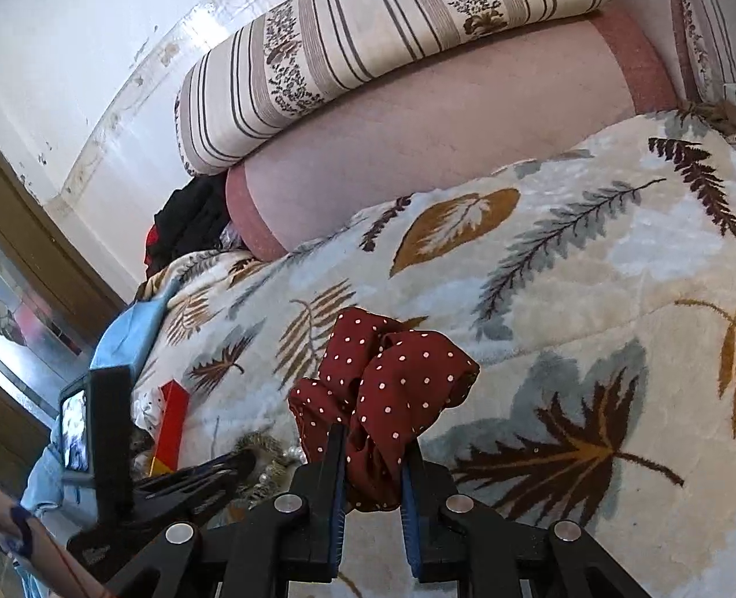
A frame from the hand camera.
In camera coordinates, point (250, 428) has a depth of 0.289 meters.
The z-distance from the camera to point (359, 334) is 0.126 meters.
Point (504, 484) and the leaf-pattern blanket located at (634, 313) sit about 0.135 meters from each other.
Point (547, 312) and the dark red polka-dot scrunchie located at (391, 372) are 0.165 meters apart.
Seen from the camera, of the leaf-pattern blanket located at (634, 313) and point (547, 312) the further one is point (547, 312).
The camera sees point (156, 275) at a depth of 0.775 meters.
